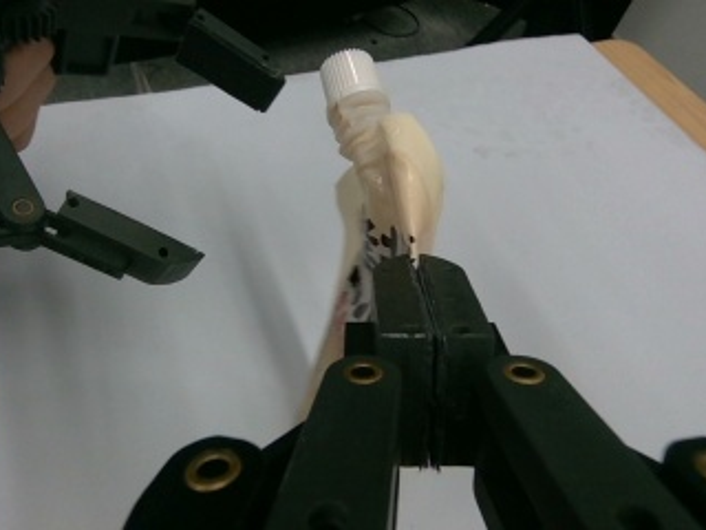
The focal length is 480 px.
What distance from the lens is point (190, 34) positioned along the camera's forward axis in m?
0.189

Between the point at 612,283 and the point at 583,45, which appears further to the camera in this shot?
the point at 583,45

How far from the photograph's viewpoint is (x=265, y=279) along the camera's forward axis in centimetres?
27.3

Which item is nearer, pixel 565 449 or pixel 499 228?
pixel 565 449

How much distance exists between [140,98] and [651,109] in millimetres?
409

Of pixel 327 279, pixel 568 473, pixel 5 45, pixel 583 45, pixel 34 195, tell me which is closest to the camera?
pixel 568 473

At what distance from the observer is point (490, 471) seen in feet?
0.232

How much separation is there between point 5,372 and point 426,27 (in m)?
1.642

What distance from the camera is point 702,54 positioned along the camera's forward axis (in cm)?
119.4

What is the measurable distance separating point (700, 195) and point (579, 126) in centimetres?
10.1

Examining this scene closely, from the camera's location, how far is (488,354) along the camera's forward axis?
0.251ft

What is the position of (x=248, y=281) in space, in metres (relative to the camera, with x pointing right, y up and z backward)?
(-0.058, -0.009, -0.271)

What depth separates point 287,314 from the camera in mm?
261

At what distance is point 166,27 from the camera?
0.189 metres

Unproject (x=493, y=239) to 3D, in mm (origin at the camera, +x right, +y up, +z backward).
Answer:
(89, 16, -301)

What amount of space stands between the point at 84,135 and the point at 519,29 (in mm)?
1307

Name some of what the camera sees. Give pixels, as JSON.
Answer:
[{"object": "pouch", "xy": [391, 188]}]

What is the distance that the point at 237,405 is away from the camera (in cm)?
23.1
